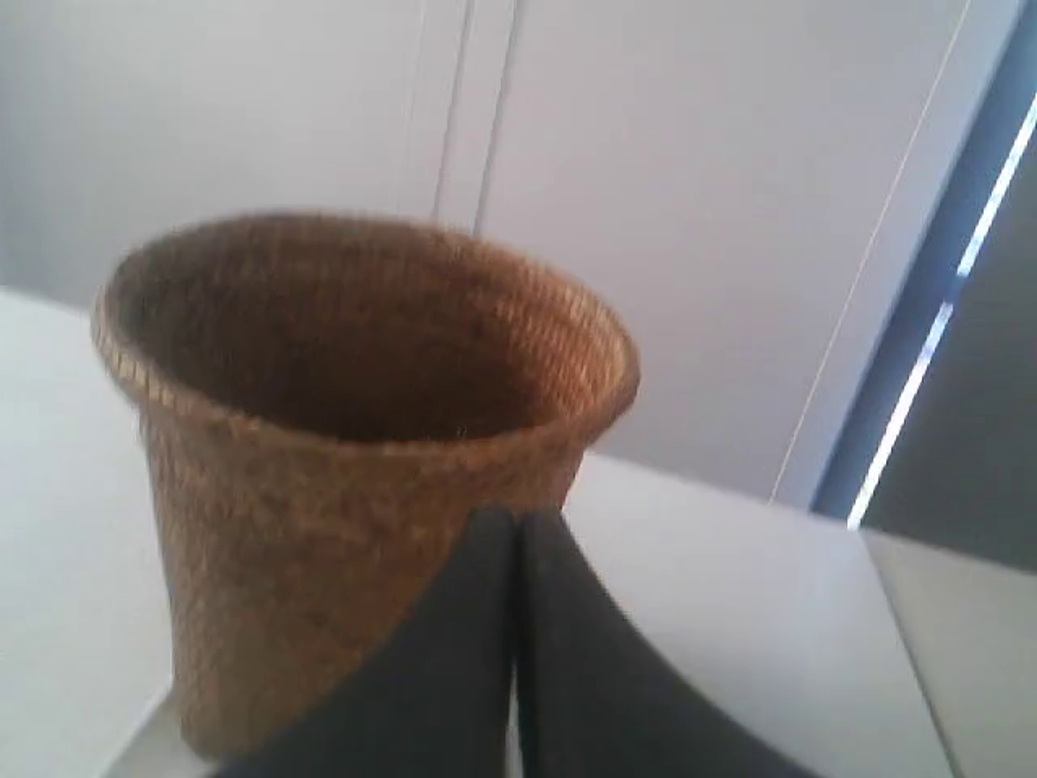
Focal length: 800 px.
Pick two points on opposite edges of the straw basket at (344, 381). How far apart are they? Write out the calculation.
True span ≈ 22.6 cm
Edges: (154, 504), (632, 396)
Apparent span = √((632 - 154)² + (504 - 396)²) = 490 px
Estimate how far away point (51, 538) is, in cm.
58.2
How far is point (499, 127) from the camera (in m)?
1.033
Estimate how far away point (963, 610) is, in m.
0.696
